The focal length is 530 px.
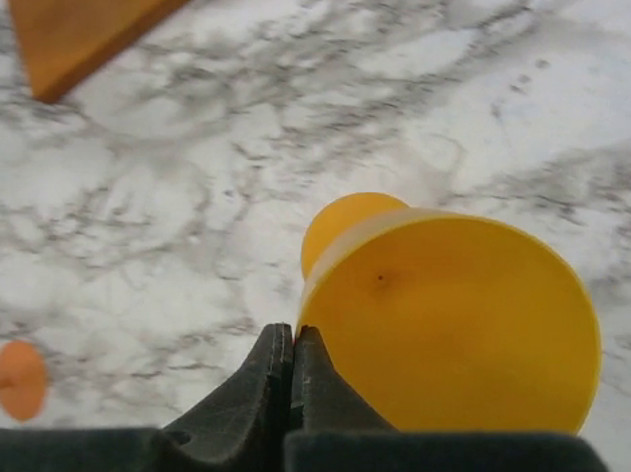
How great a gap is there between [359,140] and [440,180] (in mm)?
62

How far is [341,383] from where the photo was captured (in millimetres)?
97

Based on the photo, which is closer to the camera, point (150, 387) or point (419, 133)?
point (419, 133)

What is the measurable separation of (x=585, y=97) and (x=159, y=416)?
372mm

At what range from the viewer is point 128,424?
424mm

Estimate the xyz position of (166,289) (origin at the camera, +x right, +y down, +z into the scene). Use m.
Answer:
(-0.118, 0.043, 0.416)

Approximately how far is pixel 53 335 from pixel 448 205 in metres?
0.364

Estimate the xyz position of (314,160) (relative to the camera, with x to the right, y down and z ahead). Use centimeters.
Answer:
(-0.1, -5.2, 36.9)

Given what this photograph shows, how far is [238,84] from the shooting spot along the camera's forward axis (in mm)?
400

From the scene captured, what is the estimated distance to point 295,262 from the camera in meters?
0.370

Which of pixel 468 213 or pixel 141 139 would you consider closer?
pixel 468 213

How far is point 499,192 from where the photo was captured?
1.037ft

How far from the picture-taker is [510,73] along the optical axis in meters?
0.319

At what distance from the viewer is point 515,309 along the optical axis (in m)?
0.163

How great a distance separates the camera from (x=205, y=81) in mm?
413

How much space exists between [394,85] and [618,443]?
25.0 centimetres

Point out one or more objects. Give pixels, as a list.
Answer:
- yellow wine glass (447,322)
